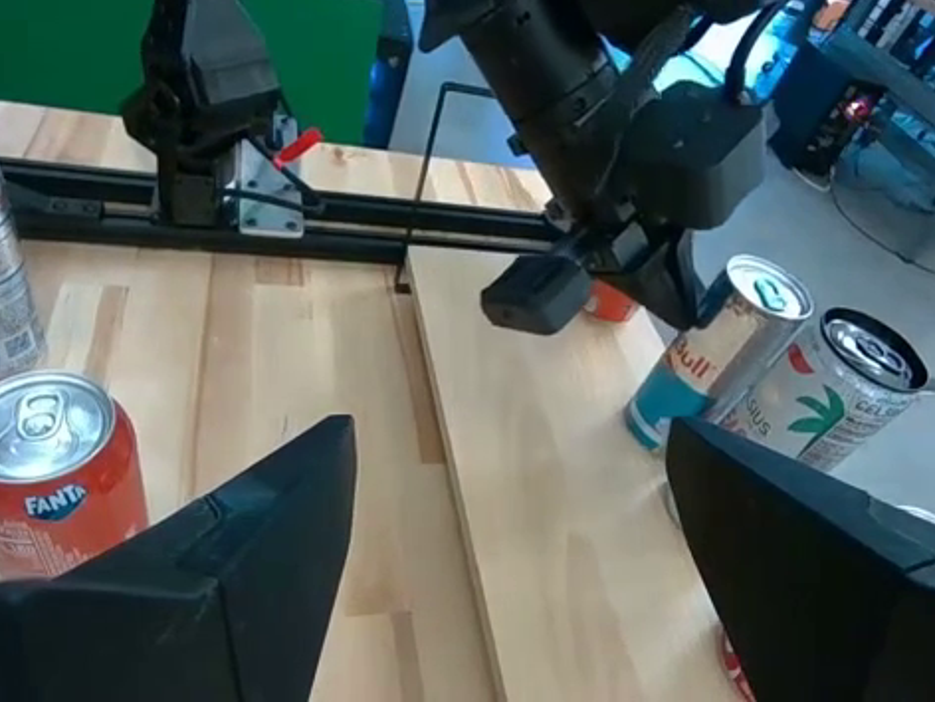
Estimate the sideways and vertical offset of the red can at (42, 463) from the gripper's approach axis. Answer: left by 172 millimetres; down by 74 millimetres
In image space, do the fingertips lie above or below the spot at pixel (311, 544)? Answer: above
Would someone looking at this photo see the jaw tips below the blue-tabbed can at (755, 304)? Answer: yes
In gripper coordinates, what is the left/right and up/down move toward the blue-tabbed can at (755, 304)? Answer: right by 145 millimetres; down by 49 millimetres
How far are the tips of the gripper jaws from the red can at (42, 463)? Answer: 219 millimetres
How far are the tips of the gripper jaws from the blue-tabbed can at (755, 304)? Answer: 280 millimetres
